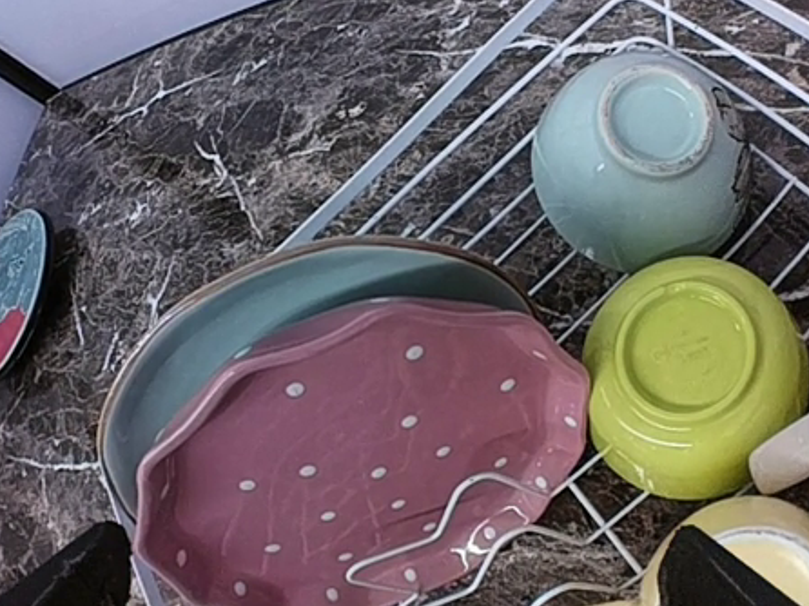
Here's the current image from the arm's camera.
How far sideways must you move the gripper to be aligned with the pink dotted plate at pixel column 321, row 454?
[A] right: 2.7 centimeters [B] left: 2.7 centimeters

B

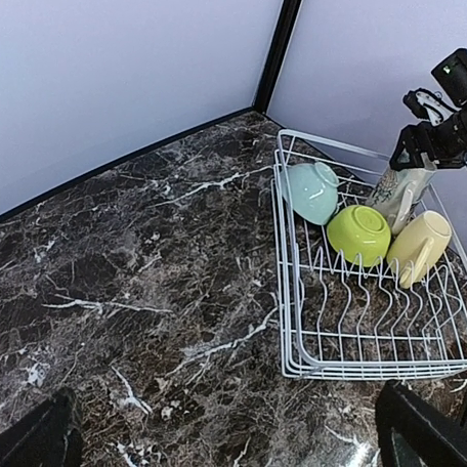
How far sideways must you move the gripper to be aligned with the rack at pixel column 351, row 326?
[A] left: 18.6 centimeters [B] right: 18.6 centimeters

B

